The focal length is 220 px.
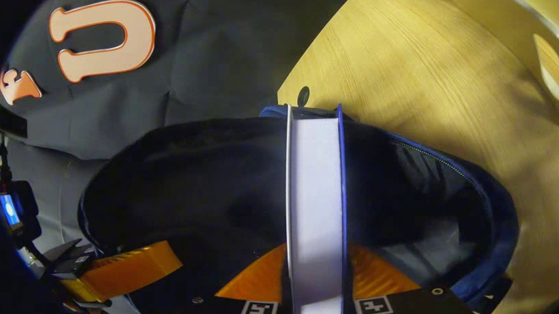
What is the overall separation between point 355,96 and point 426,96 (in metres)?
0.140

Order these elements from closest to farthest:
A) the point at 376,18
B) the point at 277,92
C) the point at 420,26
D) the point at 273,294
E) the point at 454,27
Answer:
the point at 273,294 < the point at 454,27 < the point at 420,26 < the point at 376,18 < the point at 277,92

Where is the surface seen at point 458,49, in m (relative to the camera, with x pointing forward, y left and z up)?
(0.159, -0.200, 0.142)

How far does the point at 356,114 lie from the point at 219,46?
1.198 feet

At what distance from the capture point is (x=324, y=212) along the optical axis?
0.376ft

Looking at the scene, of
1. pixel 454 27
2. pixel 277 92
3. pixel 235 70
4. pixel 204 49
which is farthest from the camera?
pixel 277 92

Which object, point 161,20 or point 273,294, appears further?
point 161,20

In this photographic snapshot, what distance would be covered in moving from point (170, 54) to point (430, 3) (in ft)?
1.780

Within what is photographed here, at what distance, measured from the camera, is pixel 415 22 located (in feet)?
0.691

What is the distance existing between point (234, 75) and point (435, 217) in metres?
0.570

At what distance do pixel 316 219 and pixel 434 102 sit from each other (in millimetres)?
211

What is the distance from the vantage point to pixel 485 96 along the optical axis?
0.137m

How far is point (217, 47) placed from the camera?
445 mm

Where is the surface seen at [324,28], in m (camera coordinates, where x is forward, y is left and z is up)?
(0.438, -0.099, 0.351)

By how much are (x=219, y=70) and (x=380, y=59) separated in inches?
15.97

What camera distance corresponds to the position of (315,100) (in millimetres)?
451

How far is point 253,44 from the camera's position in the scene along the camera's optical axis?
1.508 feet

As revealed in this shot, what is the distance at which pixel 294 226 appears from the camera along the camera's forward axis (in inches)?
4.53

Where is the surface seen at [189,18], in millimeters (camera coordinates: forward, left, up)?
(337, 200, 318)

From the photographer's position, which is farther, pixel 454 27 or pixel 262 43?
pixel 262 43

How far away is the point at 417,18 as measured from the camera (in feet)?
0.669

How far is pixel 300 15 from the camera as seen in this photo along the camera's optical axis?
15.36 inches

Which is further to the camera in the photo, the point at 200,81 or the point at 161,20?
the point at 200,81
